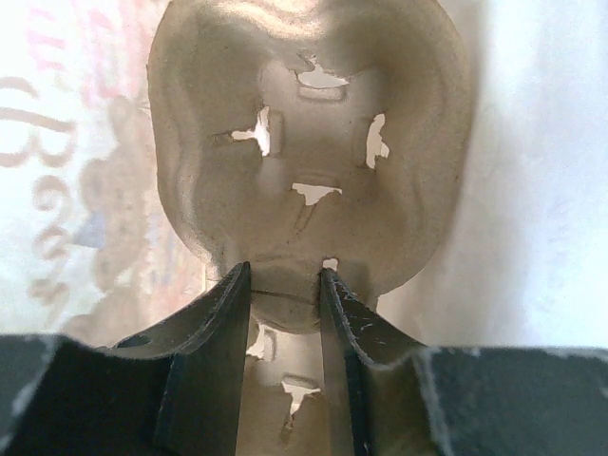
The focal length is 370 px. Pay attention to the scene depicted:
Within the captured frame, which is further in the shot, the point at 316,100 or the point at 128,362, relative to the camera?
the point at 316,100

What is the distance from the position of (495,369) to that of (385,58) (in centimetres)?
11.4

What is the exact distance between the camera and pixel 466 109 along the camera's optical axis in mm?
108

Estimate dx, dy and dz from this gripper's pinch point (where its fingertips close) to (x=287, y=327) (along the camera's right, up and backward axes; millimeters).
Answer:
(0, -22, -3)

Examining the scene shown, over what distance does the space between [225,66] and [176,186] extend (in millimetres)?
46

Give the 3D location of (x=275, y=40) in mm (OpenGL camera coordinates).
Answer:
(-9, 62, -120)

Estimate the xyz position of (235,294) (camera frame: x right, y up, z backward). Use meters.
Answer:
(-0.020, -0.019, -0.110)

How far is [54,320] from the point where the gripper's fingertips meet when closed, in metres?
0.134

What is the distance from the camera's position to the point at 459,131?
11.0 centimetres

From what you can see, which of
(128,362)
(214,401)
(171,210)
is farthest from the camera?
(171,210)

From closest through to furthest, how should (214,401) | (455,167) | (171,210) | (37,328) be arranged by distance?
(214,401), (455,167), (171,210), (37,328)

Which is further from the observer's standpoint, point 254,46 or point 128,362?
point 254,46

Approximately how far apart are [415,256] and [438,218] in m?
0.014

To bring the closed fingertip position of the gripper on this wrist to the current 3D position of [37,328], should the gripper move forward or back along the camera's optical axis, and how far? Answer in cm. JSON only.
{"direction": "forward", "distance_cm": 3.7}

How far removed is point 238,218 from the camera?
0.498 feet

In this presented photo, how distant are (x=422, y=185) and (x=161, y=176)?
0.092m

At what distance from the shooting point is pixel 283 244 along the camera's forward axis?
14.4 centimetres

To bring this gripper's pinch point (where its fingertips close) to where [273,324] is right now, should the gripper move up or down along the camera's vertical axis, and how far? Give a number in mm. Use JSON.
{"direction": "down", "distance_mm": 21}

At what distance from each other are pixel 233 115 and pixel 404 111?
64mm

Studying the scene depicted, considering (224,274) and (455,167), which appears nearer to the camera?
(455,167)

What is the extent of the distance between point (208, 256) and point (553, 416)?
5.09 inches

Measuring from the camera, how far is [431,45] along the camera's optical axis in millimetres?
106

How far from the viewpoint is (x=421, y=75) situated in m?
0.115

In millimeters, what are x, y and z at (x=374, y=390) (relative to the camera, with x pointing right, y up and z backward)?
(9, -20, -45)

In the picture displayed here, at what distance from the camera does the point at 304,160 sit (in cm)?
15.8

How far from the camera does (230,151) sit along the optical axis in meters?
0.145

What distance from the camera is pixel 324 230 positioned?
0.146 metres
